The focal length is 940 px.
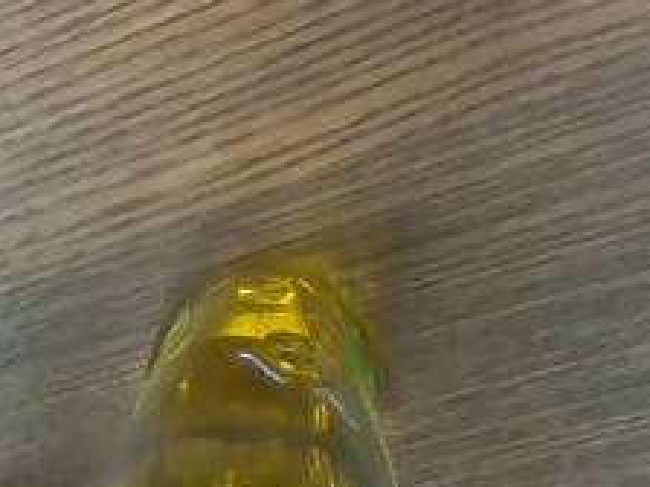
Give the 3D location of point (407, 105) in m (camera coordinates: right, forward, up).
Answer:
(0.015, 0.183, 0.025)

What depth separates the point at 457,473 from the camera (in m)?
0.20

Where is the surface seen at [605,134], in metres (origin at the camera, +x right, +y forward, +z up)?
(0.052, 0.185, 0.020)

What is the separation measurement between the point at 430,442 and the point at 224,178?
0.07 m

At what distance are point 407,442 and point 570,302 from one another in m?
0.04

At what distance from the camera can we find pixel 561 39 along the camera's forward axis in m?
0.18

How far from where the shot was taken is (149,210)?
18.4 cm

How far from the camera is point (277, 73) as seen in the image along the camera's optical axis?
7.12 inches

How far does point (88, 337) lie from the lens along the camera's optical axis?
0.619 ft

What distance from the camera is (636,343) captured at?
192mm

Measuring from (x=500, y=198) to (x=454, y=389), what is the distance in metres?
0.04

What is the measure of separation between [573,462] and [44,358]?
0.364 ft

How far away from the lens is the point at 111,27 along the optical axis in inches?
7.01

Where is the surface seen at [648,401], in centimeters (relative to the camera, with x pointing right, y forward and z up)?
(6.4, 19.4, -3.2)

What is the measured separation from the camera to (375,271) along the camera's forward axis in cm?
18.8

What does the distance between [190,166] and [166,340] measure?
3.5cm

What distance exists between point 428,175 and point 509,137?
0.65 inches

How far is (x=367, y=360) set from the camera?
0.627 ft
